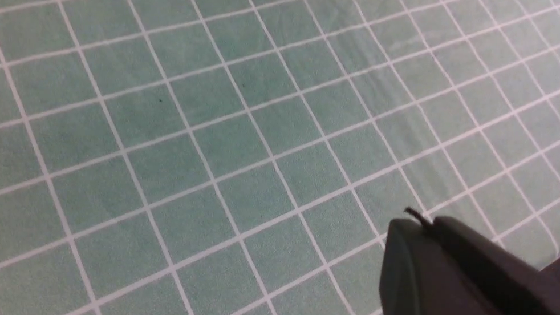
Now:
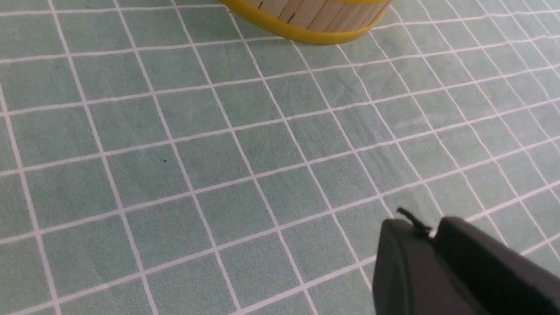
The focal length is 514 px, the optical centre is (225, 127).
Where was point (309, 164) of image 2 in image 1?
[303, 93]
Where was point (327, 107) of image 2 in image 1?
[320, 33]
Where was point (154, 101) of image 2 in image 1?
[146, 41]
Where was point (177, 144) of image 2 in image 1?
[172, 83]
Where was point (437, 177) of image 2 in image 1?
[431, 96]
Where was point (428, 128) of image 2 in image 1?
[424, 46]
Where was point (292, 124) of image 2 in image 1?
[285, 53]
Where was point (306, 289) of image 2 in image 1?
[299, 211]
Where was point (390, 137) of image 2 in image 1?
[385, 59]
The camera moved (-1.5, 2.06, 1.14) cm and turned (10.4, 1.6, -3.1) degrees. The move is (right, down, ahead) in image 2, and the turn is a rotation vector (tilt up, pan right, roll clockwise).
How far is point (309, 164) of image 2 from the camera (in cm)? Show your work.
Match in image 1: (303, 93)
Lens distortion: small
Without the rotation = (303, 93) rotated by (-10.4, -1.6, 3.1) degrees = (288, 190)
Parallax in y = 190 − 164 = 26 px
Pixels from centre = 190 − 127 = 63 px
Depth = (focal length × move down − pixels from centre × move ahead) ÷ parallax = (514 × 2.06 − 63 × 1.14) ÷ 26 = (1058.84 − 71.82) ÷ 26 = 987.02 ÷ 26 = 38.0 cm
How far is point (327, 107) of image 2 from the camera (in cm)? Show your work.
Match in image 1: (320, 33)
Lens distortion: small
Without the rotation = (320, 33) rotated by (-10.4, -1.6, 3.1) degrees = (306, 132)
Parallax in y = 132 − 107 = 25 px
Pixels from centre = 132 − 127 = 5 px
Depth = (focal length × move down − pixels from centre × move ahead) ÷ parallax = (514 × 2.06 − 5 × 1.14) ÷ 25 = (1058.84 − 5.7) ÷ 25 = 1053.14 ÷ 25 = 42.1 cm
